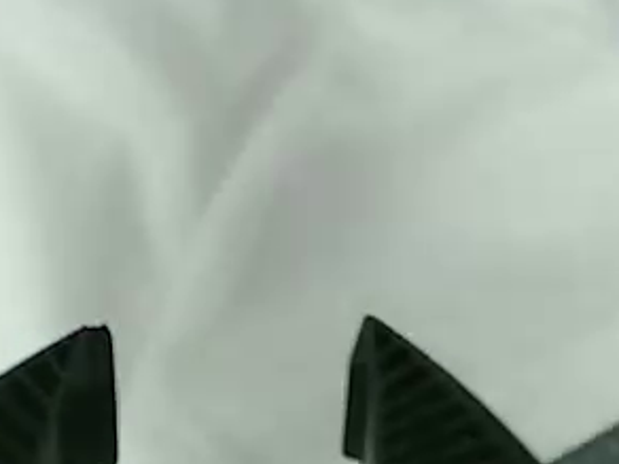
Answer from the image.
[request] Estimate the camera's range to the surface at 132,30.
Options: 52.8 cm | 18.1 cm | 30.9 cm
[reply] 18.1 cm
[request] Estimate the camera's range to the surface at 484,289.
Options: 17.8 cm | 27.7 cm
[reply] 17.8 cm
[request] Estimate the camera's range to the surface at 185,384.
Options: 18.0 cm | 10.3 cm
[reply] 18.0 cm
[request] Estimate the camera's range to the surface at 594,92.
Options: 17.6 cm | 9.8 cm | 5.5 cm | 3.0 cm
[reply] 17.6 cm
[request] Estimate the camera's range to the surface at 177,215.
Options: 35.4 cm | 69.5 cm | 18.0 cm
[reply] 18.0 cm
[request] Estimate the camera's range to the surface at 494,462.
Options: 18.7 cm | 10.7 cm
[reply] 10.7 cm
